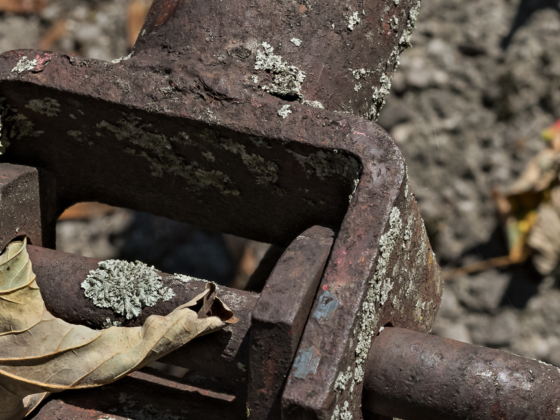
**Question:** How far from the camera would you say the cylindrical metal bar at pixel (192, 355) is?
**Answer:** 0.304 m

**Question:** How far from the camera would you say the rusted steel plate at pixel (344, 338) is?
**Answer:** 0.271 m

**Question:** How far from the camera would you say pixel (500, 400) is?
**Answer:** 0.280 m

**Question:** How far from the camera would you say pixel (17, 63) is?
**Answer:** 0.319 m

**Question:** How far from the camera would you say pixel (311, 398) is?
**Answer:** 0.266 m

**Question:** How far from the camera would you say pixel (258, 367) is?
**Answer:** 0.280 m

